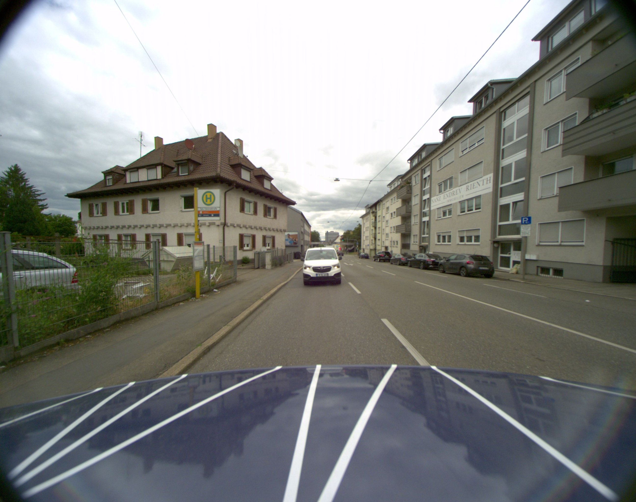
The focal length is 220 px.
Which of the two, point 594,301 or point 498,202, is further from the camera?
point 498,202

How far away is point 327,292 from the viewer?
9113 millimetres

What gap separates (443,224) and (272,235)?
18134 mm

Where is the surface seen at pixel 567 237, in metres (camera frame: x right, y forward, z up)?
(13.23, 11.88, 0.87)

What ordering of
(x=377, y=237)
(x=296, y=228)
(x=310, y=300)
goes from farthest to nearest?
(x=377, y=237), (x=296, y=228), (x=310, y=300)

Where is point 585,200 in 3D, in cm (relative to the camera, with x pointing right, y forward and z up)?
(1205, 1011, 241)

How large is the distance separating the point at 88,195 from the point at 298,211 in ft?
93.2

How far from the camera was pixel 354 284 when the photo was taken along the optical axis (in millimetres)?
10822

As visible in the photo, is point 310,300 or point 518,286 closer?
point 310,300

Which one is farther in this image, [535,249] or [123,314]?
[535,249]

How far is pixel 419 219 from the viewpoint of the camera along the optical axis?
29947 mm

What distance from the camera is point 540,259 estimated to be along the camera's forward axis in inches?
519

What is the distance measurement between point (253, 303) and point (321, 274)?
365 cm

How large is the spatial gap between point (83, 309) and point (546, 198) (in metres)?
19.9

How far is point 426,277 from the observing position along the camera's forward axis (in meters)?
13.9

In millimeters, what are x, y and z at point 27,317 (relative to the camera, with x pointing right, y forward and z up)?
(-4100, 3143, -901)

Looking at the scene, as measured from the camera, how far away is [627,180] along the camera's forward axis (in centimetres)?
872

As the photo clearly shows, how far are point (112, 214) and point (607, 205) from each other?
32.6 m

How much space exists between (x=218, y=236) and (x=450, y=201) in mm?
21965

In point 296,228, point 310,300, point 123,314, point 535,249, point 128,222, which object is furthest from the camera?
point 296,228

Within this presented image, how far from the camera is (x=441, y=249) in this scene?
24.3 metres

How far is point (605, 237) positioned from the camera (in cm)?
1027

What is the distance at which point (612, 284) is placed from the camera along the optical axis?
1031 centimetres
